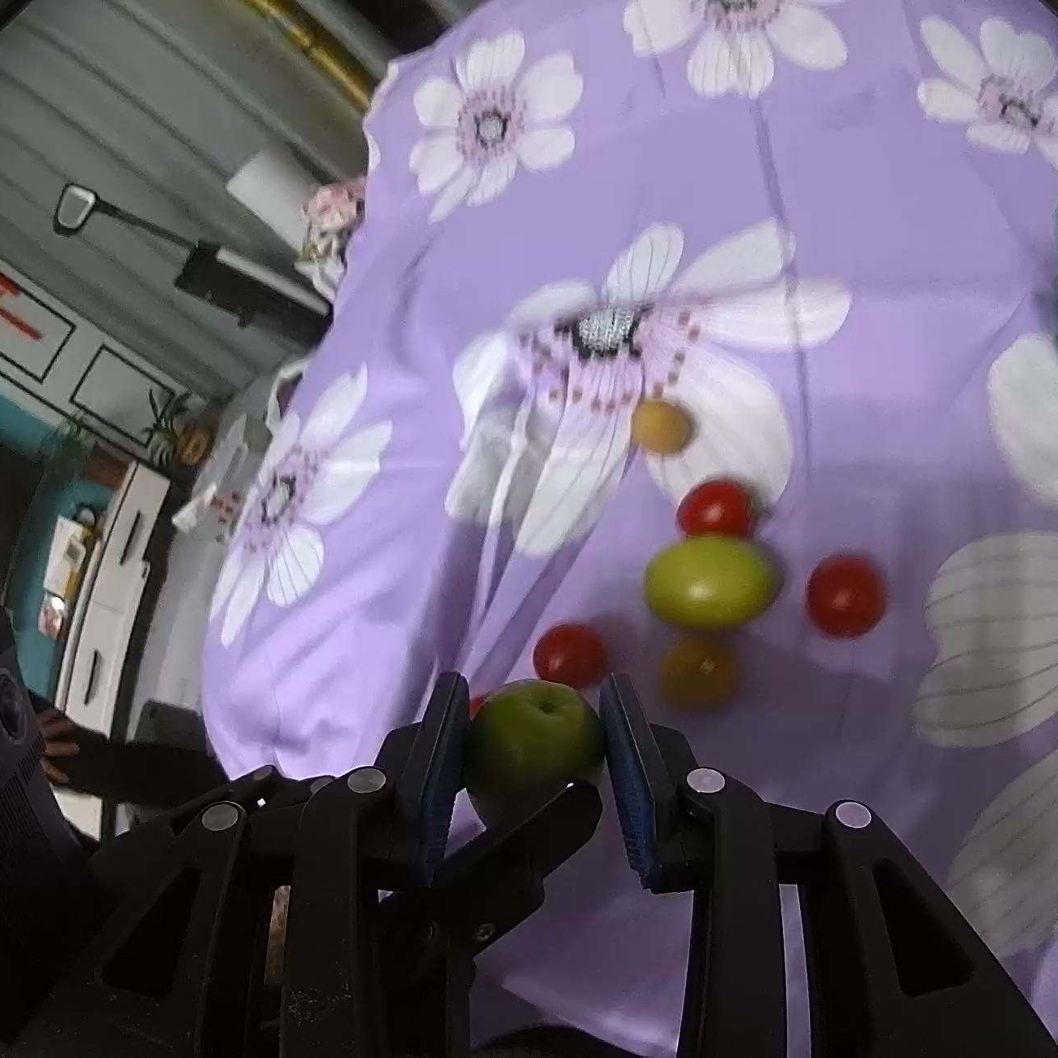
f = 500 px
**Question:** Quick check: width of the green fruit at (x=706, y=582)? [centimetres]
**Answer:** 3.1 cm

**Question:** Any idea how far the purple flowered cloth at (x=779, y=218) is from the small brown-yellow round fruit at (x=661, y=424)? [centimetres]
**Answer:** 18.3 cm

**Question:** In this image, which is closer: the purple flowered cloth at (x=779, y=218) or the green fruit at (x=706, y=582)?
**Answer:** the green fruit

